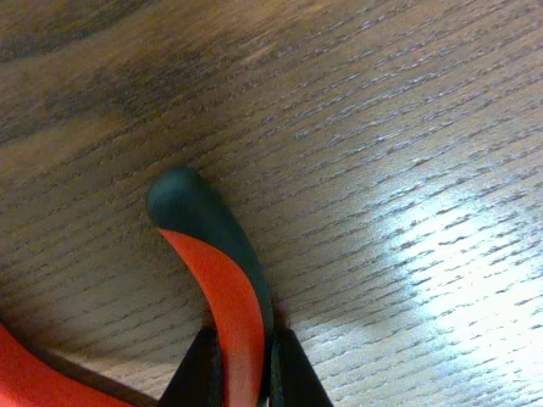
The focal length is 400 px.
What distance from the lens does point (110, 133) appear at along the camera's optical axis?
0.253 feet

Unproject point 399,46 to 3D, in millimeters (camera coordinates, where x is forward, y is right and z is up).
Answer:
(75, 24, 29)

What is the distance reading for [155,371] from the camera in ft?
0.320

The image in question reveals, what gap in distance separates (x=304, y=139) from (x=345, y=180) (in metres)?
0.012

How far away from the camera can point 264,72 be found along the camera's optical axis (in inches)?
2.96

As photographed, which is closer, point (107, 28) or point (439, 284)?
point (107, 28)

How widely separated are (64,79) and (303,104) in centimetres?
4.6

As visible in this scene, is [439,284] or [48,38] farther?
[439,284]

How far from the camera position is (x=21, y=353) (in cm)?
9.0

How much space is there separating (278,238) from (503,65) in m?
0.055

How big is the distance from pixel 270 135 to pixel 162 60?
0.081ft

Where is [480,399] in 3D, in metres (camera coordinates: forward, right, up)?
(0.106, 0.055, -0.052)

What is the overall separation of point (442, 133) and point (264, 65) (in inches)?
1.49

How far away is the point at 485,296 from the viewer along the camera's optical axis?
95mm

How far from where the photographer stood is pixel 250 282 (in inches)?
3.36

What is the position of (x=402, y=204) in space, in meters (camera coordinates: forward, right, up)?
(0.086, 0.028, 0.000)

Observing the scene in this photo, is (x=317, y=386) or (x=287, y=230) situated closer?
(x=317, y=386)

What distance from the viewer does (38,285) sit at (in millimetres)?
87

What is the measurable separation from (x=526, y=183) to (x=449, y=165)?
1.8 centimetres

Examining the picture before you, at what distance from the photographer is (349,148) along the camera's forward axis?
8.1 centimetres

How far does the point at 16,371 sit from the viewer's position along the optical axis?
0.088 m
